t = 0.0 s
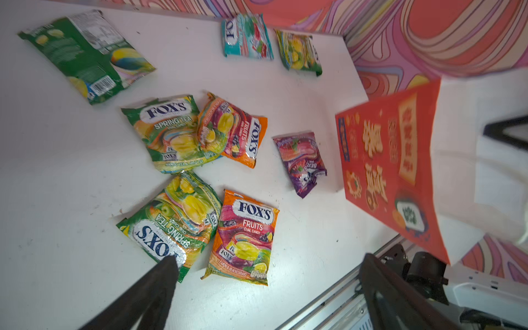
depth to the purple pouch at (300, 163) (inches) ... 17.7
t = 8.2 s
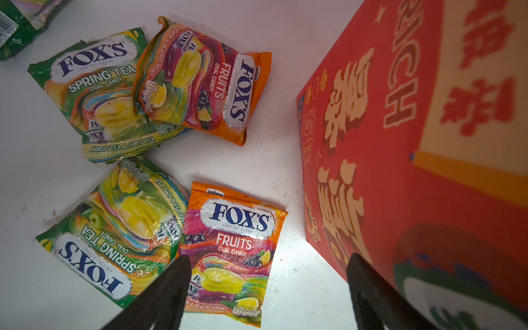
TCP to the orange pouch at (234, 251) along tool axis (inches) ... 3.8
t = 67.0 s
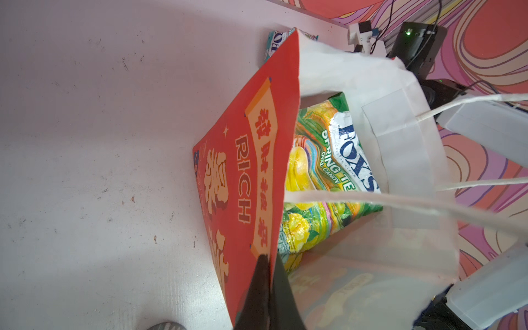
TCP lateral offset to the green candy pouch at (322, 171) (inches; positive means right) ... 2.2
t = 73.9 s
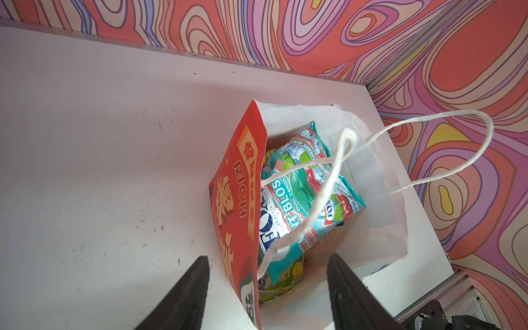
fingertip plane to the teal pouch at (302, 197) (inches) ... 4.2
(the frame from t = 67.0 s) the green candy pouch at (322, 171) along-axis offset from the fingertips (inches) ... 3.5
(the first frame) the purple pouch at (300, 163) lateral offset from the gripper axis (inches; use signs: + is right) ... 3.5
